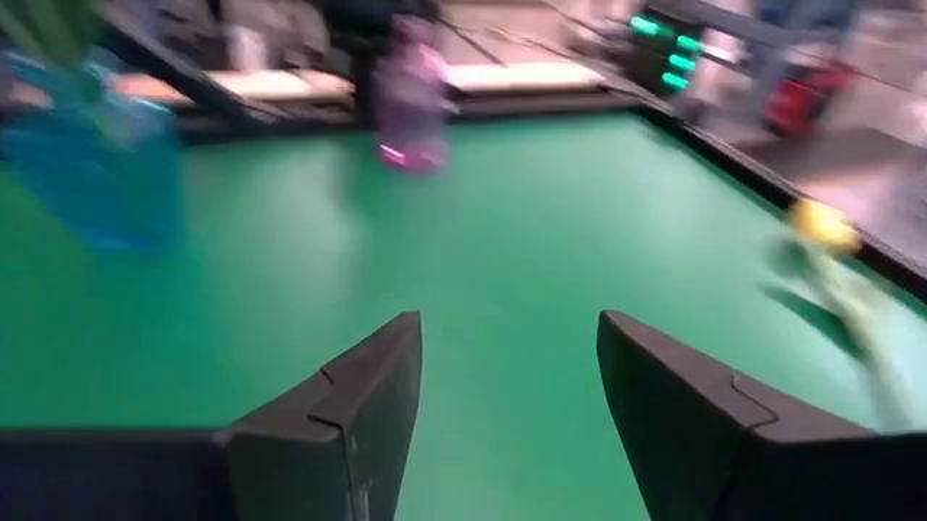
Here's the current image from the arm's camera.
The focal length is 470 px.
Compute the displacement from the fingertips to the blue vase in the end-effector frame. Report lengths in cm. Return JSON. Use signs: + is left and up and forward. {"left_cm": 22.9, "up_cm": 1.9, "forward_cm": 18.3}
